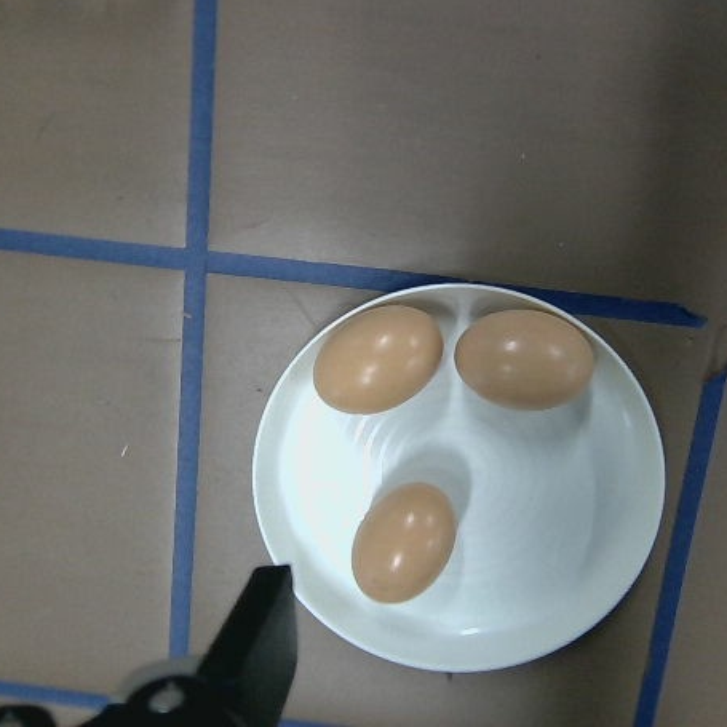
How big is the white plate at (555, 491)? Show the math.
Actual span ≈ 18.7 cm
Opposite edges: (253, 478), (663, 478)
Span in pixels = 663 − 253 = 410 px
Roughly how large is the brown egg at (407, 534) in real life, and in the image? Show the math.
Actual span ≈ 5.4 cm
Opposite edges: (375, 599), (432, 486)
Span in pixels = √((432 − 375)² + (599 − 486)²) = 127 px
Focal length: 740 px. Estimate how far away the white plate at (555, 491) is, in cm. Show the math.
Depth = focal length × actual span / span in pixels = 740 × 18.7 / 410 = 33.8 cm
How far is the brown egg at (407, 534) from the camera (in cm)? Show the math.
Depth = focal length × actual span / span in pixels = 740 × 5.4 / 127 = 31.5 cm
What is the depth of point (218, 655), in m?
0.11
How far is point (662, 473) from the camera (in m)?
0.33
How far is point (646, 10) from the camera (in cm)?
30.7
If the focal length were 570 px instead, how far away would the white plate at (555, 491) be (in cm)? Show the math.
Depth = focal length × actual span / span in pixels = 570 × 18.7 / 410 = 26.0 cm
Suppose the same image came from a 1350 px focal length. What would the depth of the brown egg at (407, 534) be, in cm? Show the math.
Depth = focal length × actual span / span in pixels = 1350 × 5.4 / 127 = 57.4 cm
